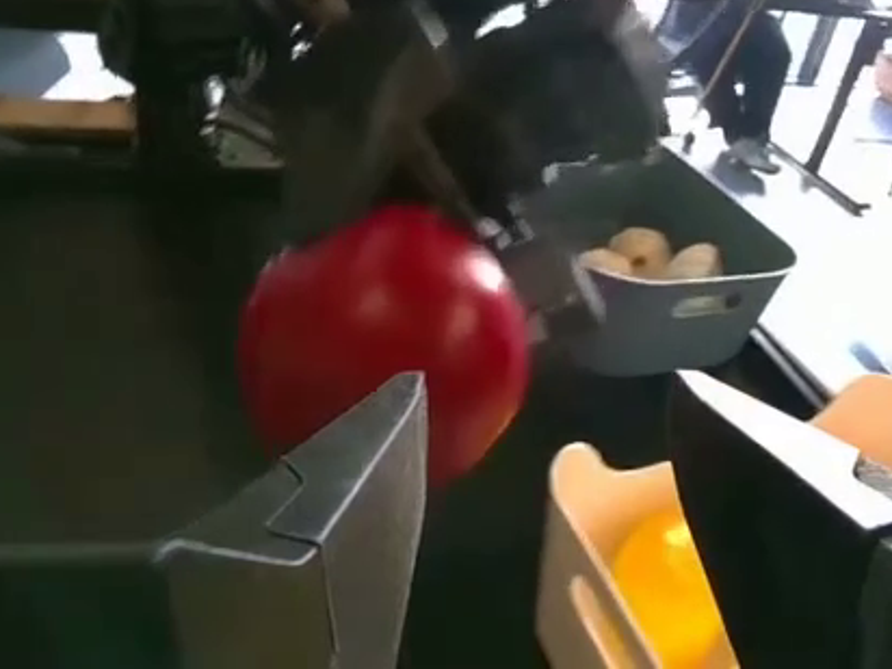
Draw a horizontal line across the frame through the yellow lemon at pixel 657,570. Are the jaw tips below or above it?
Above

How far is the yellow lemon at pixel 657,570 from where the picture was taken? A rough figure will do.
Approx. 26 cm

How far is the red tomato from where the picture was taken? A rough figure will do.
Approx. 16 cm

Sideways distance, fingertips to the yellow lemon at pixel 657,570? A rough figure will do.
Right: 5 cm

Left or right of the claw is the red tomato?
Left

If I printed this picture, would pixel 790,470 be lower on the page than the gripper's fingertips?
Yes

